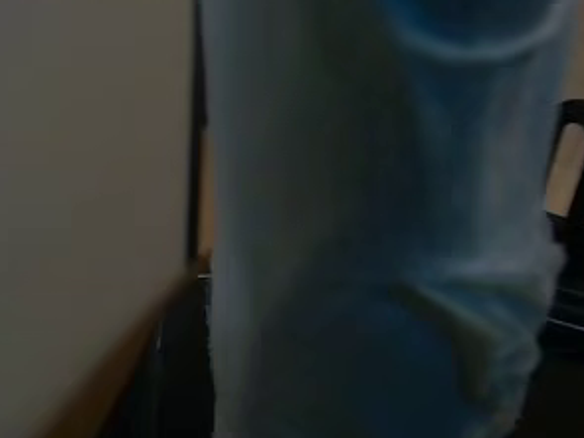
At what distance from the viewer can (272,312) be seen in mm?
54

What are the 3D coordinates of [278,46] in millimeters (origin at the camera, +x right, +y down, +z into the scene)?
(-1, -10, 48)

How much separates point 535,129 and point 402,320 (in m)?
0.014

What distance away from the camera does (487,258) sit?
0.053 m

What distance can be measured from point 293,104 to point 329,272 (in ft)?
0.036

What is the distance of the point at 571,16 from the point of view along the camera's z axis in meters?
0.050

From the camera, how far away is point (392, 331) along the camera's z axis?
5.4 cm

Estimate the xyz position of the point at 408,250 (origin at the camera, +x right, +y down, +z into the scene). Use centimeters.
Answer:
(0.7, 0.2, 5.2)

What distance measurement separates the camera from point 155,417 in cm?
7.3

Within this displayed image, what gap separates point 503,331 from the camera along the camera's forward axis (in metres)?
0.055

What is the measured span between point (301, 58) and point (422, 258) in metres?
0.015

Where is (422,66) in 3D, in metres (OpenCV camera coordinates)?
(0.007, -0.009, 0.046)

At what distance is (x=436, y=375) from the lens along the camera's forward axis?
0.182ft

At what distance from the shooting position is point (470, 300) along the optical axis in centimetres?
5.4

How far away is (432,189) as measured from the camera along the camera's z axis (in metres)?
0.050
